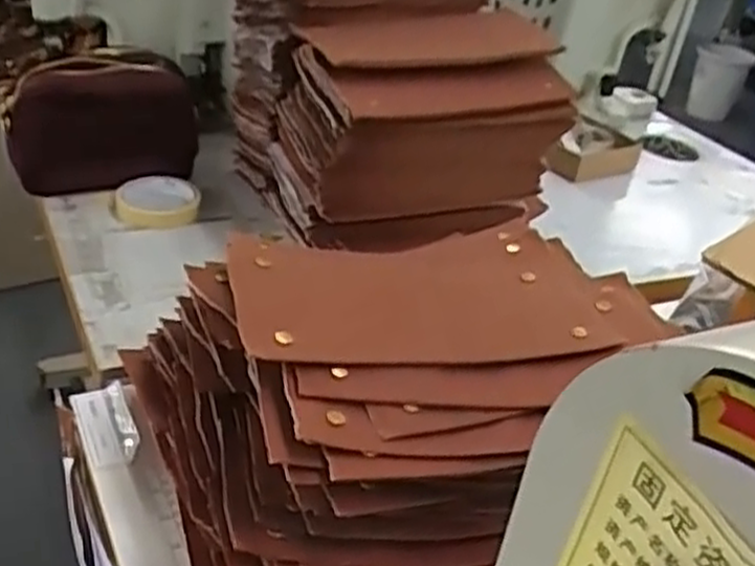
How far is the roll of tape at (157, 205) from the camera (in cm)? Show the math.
Opposite edges: (113, 202), (201, 202)
True span ~ 9.6 cm
Apparent span = 201 - 113 = 88 px
Focal length ~ 830 px
Depth = focal length * true span / apparent span = 830 * 9.6 / 88 = 90.5 cm
